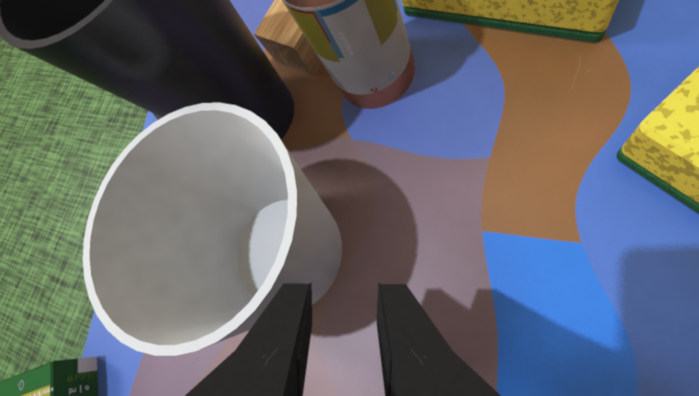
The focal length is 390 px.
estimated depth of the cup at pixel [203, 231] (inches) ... 7.3
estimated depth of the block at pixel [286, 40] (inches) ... 8.1
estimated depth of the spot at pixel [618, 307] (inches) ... 5.8
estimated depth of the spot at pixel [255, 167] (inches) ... 6.9
